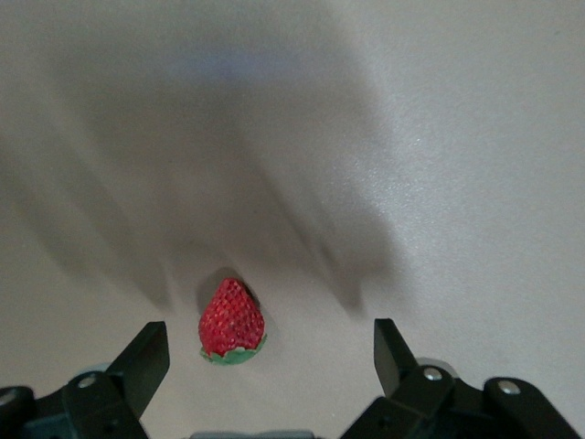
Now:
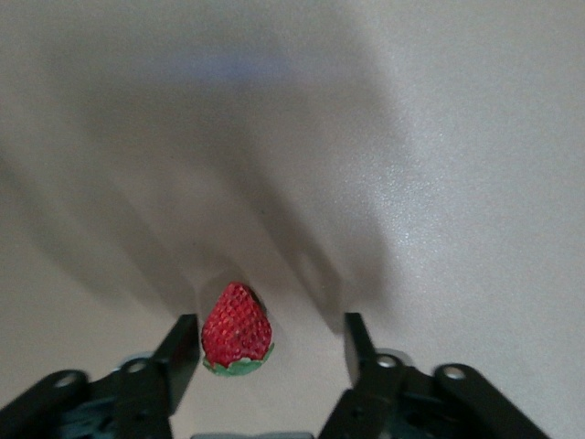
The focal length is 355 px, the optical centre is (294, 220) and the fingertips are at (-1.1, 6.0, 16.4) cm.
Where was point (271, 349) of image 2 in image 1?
[264, 339]
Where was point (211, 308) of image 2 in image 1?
[208, 302]
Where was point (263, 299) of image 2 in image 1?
[257, 293]
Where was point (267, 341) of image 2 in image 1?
[260, 332]
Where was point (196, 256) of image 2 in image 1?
[193, 254]
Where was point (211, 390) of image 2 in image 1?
[208, 378]
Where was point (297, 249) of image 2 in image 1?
[289, 245]
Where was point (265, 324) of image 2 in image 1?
[258, 316]
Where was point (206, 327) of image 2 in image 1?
[203, 320]
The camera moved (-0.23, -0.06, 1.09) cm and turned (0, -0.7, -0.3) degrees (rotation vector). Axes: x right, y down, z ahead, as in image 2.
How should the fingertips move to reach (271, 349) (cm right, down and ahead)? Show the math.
Same point in image 1: (264, 339)
Lens distortion: small
With the camera's turn undone = (264, 339) rotated by (0, 0.7, 0.3) degrees = (268, 339)
Parallax in y = 339 - 349 = -10 px
Pixels from centre = 339 - 220 = 119 px
Depth = (focal length * move down - pixels from centre * move ahead) / parallax = (355 * (-0.06) - 119 * 1.09) / (-10) = (-21.3 - 129.71) / (-10) = -151.01 / (-10) = 15.1 cm
Right of the camera = (x - centre x) * depth / focal length = (271 - 294) * 15.1 / 355 = -1.0 cm
Down from the camera = (y - centre y) * depth / focal length = (349 - 220) * 15.1 / 355 = 5.5 cm
From the fingertips = (right, down, depth) - fingertips = (-1.0, 5.5, 15.1) - (-1.1, 6.0, 16.4) = (0.1, -0.5, -1.3) cm
Between the fingers? yes
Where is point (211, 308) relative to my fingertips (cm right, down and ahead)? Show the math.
Same point in image 1: (208, 302)
Lens distortion: small
With the camera's turn undone = (208, 302) rotated by (0, 0.7, 0.3) degrees = (212, 301)
Parallax in y = 301 - 308 = -7 px, too small to triangulate
Estimated depth ≈ 15.6 cm
Right of the camera = (x - centre x) * depth / focal length = (211 - 294) * 15.6 / 355 = -3.6 cm
Down from the camera = (y - centre y) * depth / focal length = (308 - 220) * 15.6 / 355 = 3.9 cm
From the fingertips = (right, down, depth) - fingertips = (-3.6, 3.9, 15.6) - (-1.1, 6.0, 16.4) = (-2.5, -2.1, -0.8) cm
Between the fingers? no
